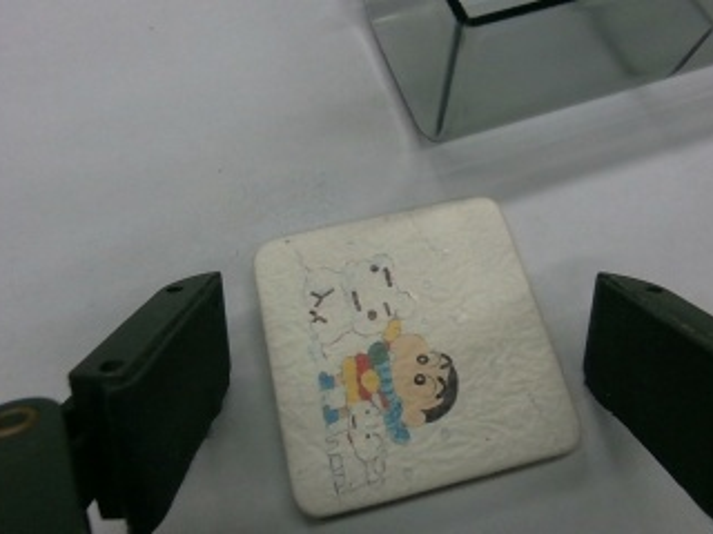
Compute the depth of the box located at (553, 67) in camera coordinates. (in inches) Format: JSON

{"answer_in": 4}

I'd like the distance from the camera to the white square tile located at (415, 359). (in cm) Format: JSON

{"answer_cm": 10}

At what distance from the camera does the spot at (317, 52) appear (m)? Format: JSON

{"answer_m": 0.13}

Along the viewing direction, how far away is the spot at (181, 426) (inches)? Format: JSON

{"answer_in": 3}

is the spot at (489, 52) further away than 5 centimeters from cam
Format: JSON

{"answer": true}

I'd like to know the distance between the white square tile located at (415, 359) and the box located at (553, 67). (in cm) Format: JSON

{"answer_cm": 7}

